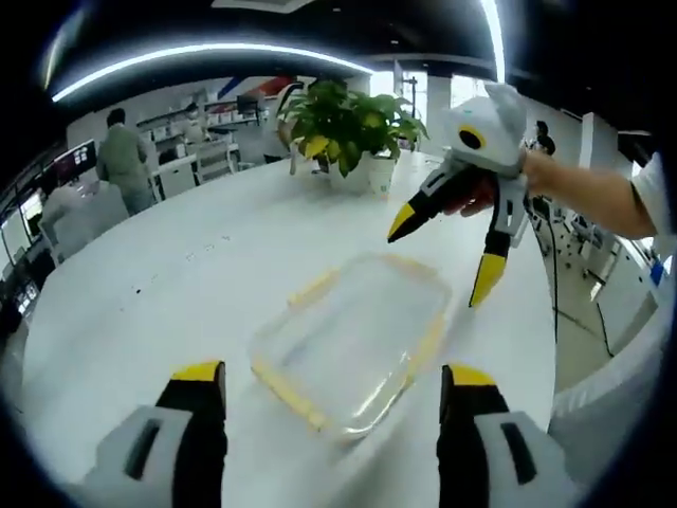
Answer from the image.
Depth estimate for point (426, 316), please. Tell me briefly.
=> About 0.257 m.
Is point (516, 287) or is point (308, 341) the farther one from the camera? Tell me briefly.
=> Point (516, 287) is deeper.
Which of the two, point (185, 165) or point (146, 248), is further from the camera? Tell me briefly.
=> The more distant is point (185, 165).
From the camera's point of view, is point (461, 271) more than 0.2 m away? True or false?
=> True
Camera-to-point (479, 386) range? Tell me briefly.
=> 0.074 m.
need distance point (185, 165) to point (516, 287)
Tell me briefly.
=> Roughly 3.018 m in a straight line.
